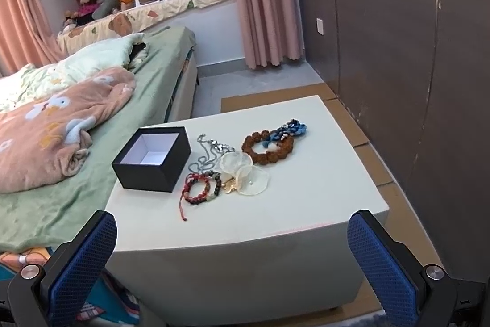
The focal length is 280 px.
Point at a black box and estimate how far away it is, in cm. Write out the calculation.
Location: (155, 146)
Edge pixels: (115, 157), (188, 159)
Apparent size = sqrt((188 - 115)**2 + (159 - 157)**2) = 73 px
Real size ~ 13.4 cm
Depth = focal length * real size / apparent size = 280 * 13.4 / 73 = 51.4 cm
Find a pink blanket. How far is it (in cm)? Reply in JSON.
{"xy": [31, 146], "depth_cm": 52.9}
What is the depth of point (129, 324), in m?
0.40
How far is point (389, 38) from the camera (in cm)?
77.7
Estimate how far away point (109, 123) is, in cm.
73.0
